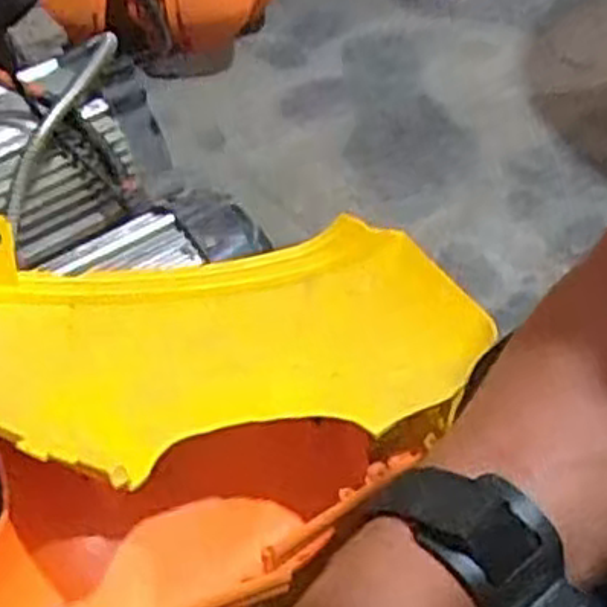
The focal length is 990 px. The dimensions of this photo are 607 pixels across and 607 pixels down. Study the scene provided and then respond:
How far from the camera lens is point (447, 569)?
0.293 metres

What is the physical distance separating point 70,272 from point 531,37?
0.783m

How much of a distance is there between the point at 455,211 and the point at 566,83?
288mm

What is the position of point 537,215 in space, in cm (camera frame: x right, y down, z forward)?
(23.5, -8.8, 100.4)

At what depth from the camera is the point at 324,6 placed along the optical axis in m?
1.223

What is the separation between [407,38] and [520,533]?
982mm

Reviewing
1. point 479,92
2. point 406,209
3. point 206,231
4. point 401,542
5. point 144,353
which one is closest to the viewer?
point 401,542

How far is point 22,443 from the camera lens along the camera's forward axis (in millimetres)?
464

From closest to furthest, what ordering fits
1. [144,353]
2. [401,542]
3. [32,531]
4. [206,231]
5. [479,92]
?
[401,542], [32,531], [144,353], [206,231], [479,92]

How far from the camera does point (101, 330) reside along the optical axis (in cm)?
60.4

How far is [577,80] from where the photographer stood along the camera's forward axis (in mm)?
1181

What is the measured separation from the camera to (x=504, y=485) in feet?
1.024

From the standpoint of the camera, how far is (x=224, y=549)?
57.3cm

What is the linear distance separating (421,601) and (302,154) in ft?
2.719

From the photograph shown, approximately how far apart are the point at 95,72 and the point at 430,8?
66.9 cm

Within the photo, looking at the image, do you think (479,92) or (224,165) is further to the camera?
(479,92)

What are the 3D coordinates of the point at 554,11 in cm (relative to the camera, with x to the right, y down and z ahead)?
(31.8, -37.0, 127.9)

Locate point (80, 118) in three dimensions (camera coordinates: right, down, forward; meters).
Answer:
(-0.158, -0.131, 0.703)

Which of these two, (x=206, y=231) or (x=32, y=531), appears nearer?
(x=32, y=531)

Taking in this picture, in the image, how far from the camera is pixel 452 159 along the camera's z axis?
1.066 meters

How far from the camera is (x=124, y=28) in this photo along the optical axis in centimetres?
106.0

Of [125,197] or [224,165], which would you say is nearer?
[125,197]

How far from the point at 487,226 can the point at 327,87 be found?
0.980ft
